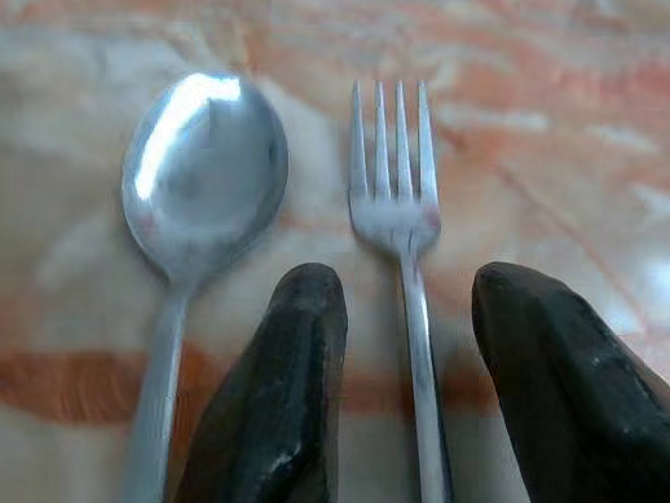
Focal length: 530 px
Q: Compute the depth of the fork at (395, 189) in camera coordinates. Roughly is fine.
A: about 138 millimeters
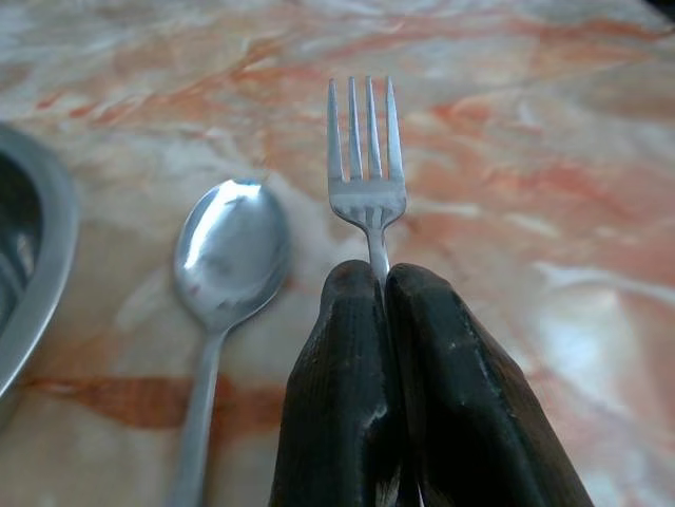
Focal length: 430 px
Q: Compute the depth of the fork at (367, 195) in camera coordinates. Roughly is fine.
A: about 136 millimeters
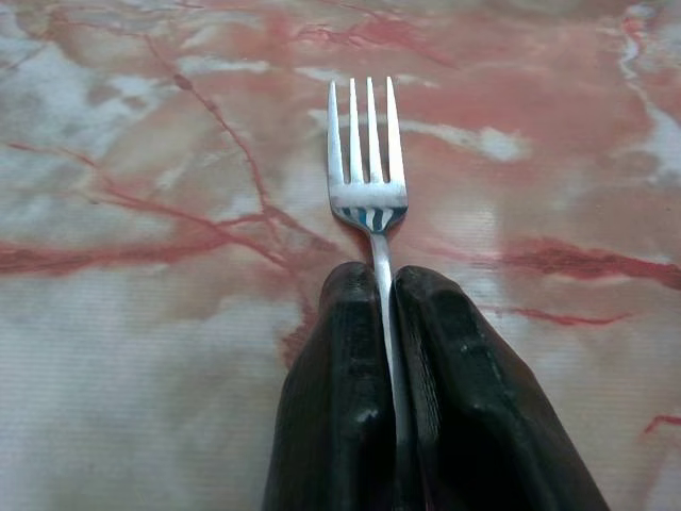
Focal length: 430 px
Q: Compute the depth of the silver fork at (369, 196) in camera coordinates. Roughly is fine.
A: about 128 millimeters
